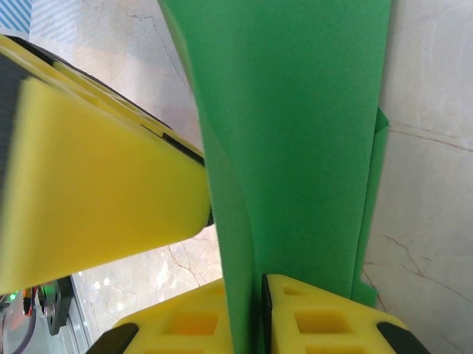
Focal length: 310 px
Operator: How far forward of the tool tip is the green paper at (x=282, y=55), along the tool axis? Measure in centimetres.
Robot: 2.2 centimetres
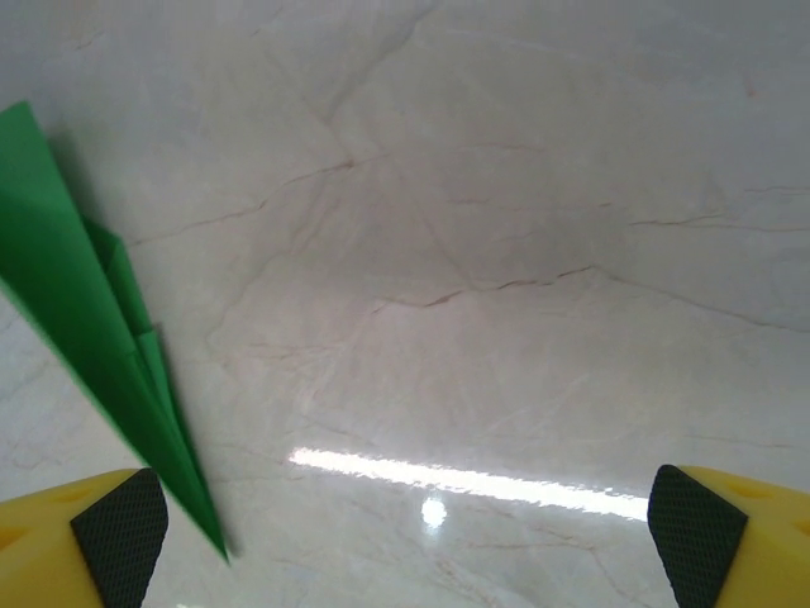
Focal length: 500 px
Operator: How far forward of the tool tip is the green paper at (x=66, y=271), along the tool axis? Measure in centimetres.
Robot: 11.4 centimetres
